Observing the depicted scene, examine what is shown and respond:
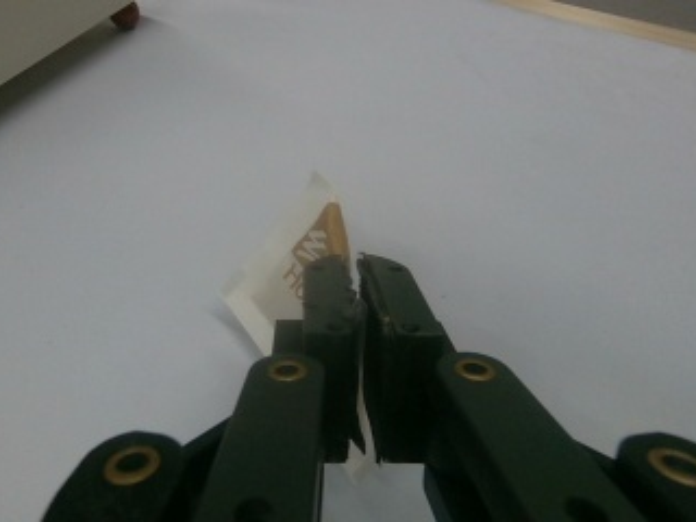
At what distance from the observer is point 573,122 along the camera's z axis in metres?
0.228

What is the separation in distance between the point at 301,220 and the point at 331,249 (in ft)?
0.046

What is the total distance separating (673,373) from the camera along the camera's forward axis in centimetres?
15.2

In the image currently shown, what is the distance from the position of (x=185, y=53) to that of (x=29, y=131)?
9.1cm

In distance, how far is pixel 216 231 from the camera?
6.79 inches

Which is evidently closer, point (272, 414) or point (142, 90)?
point (272, 414)

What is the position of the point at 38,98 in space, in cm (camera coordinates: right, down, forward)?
(-15.0, -7.9, 21.5)

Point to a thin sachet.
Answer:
(301, 266)

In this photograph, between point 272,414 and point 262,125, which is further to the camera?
point 262,125

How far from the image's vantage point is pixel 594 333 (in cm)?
15.8

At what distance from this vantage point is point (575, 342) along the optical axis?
0.156 metres

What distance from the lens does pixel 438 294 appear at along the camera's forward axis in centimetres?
16.3

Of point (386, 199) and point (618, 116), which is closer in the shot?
point (386, 199)

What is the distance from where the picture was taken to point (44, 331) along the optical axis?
14.2 centimetres

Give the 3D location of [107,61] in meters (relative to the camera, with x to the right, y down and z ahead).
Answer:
(-0.127, -0.105, 0.238)

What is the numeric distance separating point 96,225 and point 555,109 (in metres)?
0.212

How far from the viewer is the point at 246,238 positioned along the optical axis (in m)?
0.171

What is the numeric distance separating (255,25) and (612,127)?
0.195m
